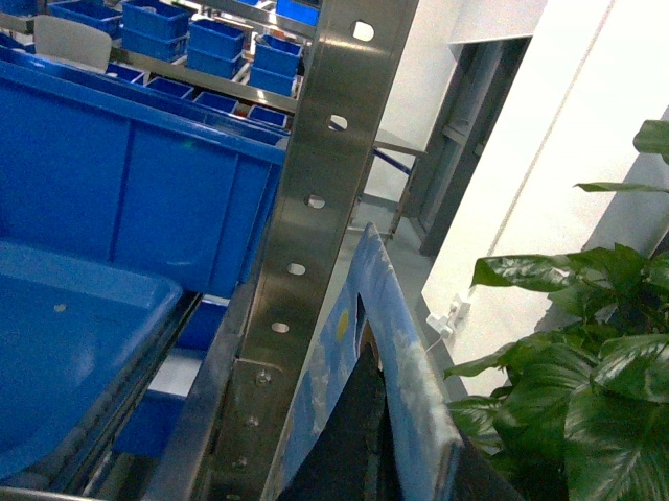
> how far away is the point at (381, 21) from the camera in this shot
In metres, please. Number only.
0.216
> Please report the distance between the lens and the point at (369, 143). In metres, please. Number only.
0.244
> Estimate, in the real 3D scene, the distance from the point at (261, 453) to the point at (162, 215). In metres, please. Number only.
0.242
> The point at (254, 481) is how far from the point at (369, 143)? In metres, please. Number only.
0.312
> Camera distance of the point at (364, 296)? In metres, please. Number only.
0.132
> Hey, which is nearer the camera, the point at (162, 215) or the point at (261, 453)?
point at (261, 453)
